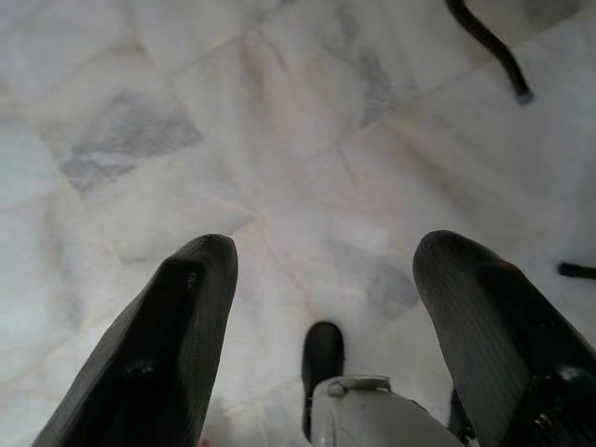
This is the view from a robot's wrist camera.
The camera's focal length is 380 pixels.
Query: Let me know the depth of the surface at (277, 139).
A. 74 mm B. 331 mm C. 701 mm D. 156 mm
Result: C.
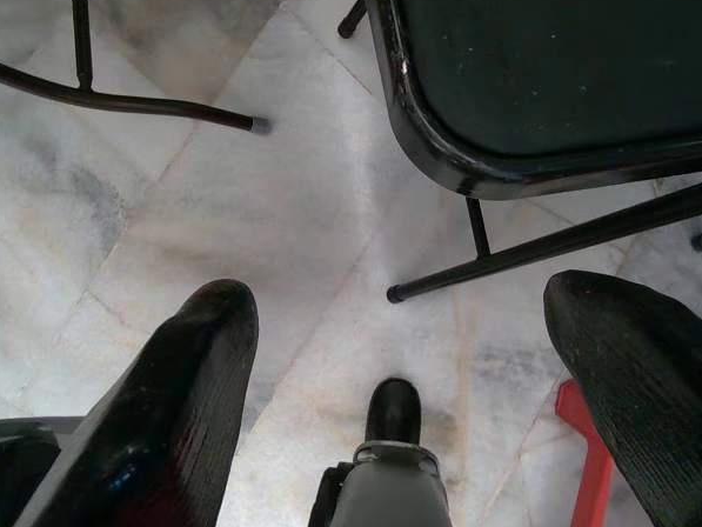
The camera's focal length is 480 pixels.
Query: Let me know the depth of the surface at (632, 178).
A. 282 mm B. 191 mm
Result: A.
